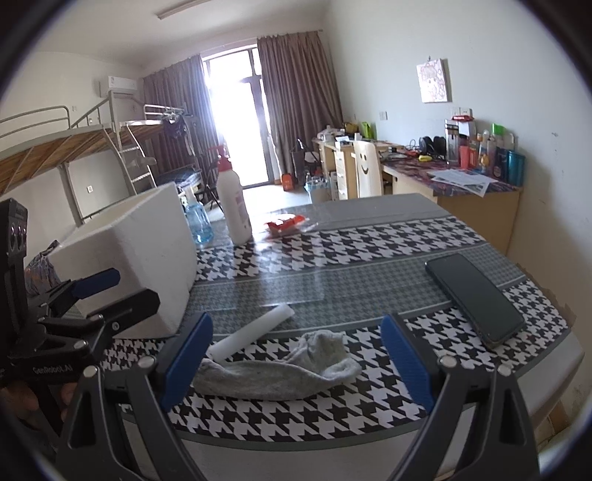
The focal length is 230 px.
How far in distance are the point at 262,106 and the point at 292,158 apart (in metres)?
1.141

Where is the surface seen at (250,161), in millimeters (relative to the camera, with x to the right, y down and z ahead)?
(-787, -1556, 3640)

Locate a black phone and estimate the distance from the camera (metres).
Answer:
(476, 299), 0.203 metres

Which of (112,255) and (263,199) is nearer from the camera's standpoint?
(112,255)

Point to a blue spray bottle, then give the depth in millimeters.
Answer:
[197, 218], 459 millimeters

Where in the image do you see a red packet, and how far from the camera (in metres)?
[285,224], 0.429 metres

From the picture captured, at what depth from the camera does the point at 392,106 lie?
1588mm

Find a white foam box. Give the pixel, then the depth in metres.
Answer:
(136,244), 0.199 metres

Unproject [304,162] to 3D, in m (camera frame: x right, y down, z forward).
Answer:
(0.114, -1.296, 3.120)

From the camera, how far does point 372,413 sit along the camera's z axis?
0.145 meters

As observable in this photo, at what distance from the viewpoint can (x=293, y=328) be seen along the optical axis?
0.794ft

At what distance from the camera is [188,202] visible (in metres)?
0.443

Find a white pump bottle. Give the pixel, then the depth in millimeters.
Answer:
(232, 200), 396 millimeters

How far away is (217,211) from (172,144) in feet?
5.384

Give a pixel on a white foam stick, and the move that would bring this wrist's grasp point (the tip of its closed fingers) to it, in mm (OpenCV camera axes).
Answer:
[255,329], offset (-46, 49, 108)

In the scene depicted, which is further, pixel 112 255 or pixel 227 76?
pixel 227 76

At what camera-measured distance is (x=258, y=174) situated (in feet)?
12.355

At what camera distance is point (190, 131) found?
2.959 meters

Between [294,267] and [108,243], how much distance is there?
0.842 ft

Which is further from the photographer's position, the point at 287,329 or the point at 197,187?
the point at 197,187

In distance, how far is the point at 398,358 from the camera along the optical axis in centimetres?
8.4

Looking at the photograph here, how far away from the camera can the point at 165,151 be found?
10.621 ft

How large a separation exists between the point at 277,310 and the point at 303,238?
0.628ft
